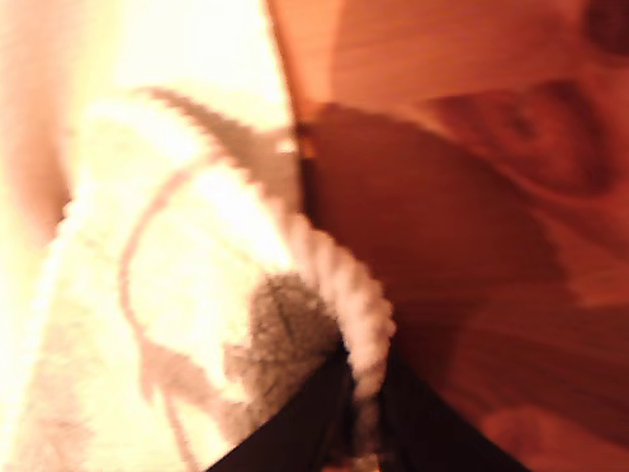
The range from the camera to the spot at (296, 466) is 8.1 centimeters.
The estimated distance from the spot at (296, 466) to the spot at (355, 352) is 3.4 centimeters.
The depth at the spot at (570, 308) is 11.9 centimeters.
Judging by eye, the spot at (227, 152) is 16.0 centimeters from the camera.
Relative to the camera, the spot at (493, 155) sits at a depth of 12.2 centimeters.
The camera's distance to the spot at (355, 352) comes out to 11.2 centimeters.
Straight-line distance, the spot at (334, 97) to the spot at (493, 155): 4.2 centimeters.
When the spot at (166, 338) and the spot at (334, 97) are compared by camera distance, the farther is the spot at (166, 338).
